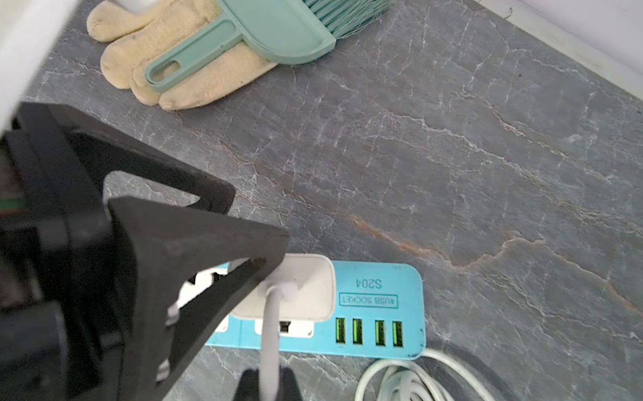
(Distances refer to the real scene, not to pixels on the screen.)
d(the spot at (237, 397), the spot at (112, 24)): 29.2 centimetres
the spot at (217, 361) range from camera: 20.6 centimetres
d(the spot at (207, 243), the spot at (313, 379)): 15.3 centimetres
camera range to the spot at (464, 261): 23.7 centimetres
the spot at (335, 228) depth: 23.4 centimetres
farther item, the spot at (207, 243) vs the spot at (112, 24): the spot at (112, 24)
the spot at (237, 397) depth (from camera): 8.3 centimetres
